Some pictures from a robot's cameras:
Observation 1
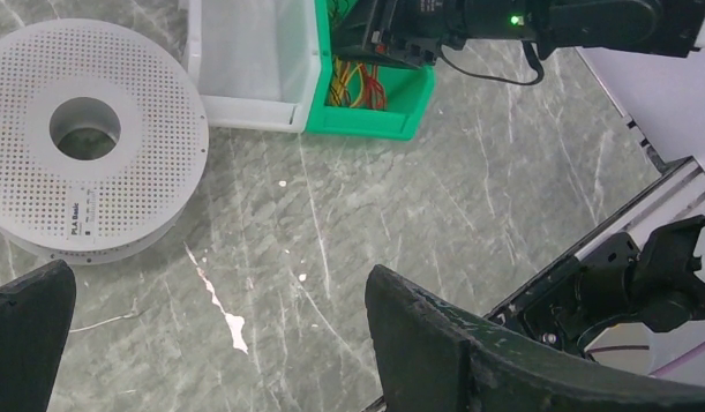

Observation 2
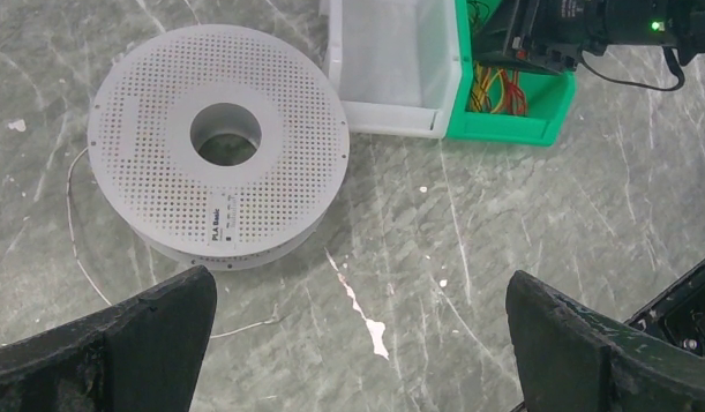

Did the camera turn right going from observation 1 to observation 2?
no

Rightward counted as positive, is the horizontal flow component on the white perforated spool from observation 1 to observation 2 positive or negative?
positive

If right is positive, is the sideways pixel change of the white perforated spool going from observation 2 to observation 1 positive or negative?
negative

